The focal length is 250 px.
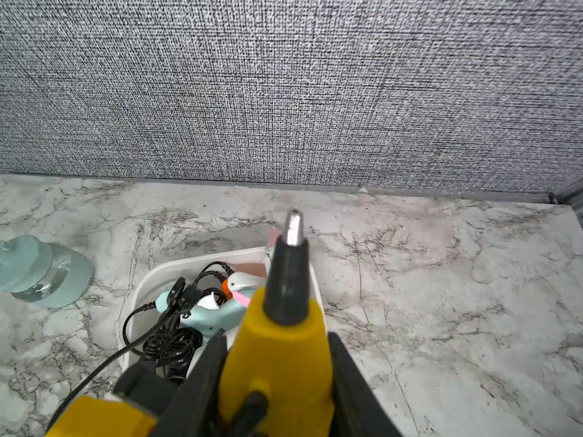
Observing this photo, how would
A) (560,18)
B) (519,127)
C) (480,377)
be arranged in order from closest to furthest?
1. (560,18)
2. (480,377)
3. (519,127)

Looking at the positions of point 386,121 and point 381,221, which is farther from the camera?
point 381,221

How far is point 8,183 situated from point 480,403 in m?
0.876

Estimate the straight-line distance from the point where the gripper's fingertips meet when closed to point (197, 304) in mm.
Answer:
258

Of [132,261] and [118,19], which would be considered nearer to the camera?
[118,19]

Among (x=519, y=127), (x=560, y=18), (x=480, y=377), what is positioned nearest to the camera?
(x=560, y=18)

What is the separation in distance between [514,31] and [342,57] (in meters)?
0.177

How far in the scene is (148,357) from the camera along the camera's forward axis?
277mm

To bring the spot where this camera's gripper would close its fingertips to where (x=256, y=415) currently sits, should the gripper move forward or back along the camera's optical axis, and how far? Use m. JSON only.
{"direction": "back", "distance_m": 0.031}

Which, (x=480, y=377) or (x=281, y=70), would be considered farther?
(x=480, y=377)

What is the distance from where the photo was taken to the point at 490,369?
0.361 m

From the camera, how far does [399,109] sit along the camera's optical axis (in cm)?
36.2

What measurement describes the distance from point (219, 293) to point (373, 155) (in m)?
0.327

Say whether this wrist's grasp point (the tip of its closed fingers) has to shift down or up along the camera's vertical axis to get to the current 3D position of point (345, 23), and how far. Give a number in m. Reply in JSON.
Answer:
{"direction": "up", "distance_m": 0.247}

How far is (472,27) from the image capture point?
0.896 ft

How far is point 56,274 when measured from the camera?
30.8 cm

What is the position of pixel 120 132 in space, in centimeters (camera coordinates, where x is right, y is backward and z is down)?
(-29.4, -39.3, -13.8)

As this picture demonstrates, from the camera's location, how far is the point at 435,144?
41.5 cm

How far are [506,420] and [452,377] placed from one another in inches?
2.60

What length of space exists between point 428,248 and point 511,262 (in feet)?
0.427

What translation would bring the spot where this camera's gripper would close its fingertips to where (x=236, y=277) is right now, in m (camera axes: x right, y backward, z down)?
(-0.072, -0.245, 0.028)

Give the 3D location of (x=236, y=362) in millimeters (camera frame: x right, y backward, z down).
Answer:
(-17, -73, 40)

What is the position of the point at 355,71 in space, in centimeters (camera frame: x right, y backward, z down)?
(8.0, -31.5, -17.5)

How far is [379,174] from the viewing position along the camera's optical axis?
47.2cm

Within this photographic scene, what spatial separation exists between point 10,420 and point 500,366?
0.657 metres

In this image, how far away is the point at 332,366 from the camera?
0.078 meters

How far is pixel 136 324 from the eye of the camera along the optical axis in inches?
12.40
